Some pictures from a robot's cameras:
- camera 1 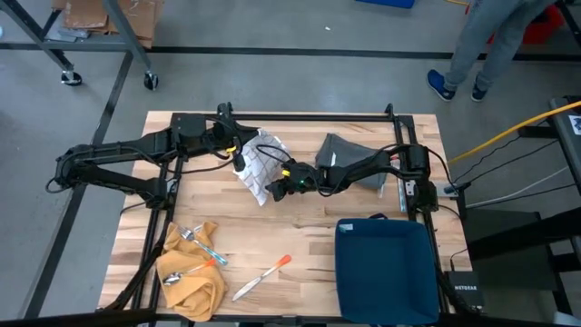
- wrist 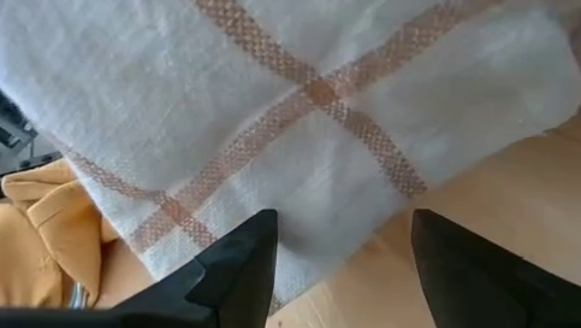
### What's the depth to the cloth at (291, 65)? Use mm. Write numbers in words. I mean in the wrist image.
One hundred millimetres

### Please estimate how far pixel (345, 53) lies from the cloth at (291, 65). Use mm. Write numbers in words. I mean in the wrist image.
Fourteen millimetres

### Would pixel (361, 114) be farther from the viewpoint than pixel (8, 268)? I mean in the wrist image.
No

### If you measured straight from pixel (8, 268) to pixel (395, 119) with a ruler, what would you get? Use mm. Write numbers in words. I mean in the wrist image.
Three hundred seventy-seven millimetres

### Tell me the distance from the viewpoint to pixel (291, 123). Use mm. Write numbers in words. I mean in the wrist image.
One hundred eight millimetres

